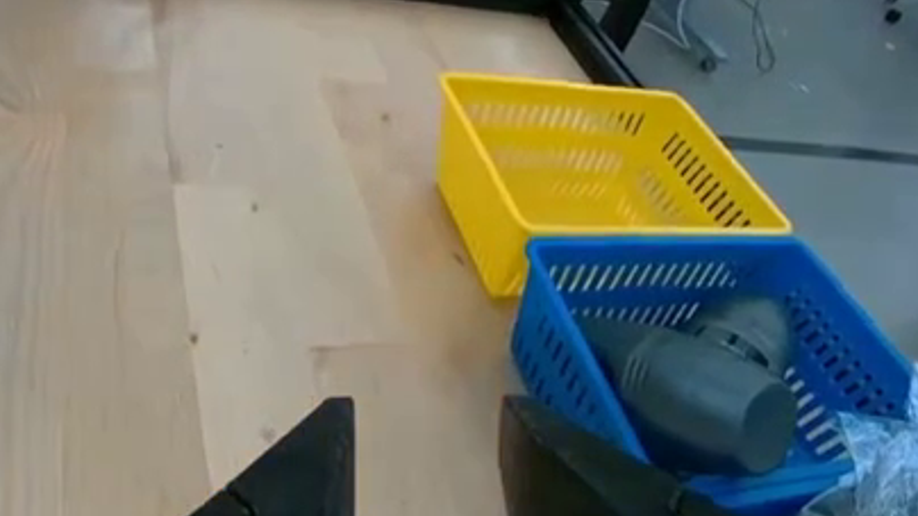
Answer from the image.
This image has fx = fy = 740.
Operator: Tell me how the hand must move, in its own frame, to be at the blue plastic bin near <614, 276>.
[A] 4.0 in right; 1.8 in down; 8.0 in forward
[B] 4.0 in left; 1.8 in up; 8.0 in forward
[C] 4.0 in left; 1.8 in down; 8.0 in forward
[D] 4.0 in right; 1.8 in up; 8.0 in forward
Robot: A
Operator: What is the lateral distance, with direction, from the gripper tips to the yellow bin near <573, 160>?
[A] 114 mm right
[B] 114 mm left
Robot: A
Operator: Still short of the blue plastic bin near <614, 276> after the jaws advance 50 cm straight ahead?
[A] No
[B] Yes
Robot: A
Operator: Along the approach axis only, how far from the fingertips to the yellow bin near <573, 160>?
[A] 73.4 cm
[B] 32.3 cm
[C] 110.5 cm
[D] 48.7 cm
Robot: B
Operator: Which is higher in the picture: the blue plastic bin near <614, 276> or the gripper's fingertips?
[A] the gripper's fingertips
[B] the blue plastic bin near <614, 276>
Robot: B
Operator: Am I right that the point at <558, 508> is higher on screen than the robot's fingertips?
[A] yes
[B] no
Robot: B
